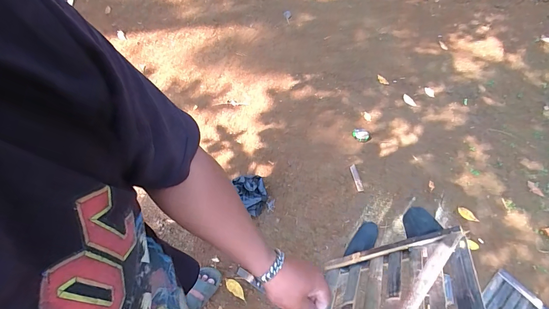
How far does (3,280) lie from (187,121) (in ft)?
0.829

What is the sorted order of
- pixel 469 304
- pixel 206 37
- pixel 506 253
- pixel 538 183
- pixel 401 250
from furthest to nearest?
pixel 206 37 → pixel 538 183 → pixel 506 253 → pixel 401 250 → pixel 469 304

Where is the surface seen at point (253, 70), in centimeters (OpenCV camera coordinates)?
(-13.0, -51.7, 186.3)

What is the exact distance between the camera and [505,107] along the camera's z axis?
177.4cm

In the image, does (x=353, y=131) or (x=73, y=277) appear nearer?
(x=73, y=277)

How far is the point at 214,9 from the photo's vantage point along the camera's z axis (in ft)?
6.794

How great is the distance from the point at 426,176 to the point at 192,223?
4.697ft

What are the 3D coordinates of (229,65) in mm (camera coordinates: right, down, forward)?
(-275, -545, 1859)

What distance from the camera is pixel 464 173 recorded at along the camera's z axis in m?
1.537

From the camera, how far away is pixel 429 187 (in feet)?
4.932

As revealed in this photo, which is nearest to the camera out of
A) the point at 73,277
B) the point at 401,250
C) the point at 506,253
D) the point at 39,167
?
the point at 39,167

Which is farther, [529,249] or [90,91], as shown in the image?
[529,249]

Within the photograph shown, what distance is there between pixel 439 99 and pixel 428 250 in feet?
4.847

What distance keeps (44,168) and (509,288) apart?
1636 mm

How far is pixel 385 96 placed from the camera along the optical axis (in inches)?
70.27

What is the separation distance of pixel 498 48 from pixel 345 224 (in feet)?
5.446

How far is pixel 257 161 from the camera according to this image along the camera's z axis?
5.033 ft

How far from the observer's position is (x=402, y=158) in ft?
5.176

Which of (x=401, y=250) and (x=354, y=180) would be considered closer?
(x=401, y=250)

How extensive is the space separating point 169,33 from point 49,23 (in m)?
2.004

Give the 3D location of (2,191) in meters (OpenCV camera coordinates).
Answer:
(-0.127, 0.017, 0.143)

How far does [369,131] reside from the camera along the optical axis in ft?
5.460

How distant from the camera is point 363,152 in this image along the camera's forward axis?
1583 mm
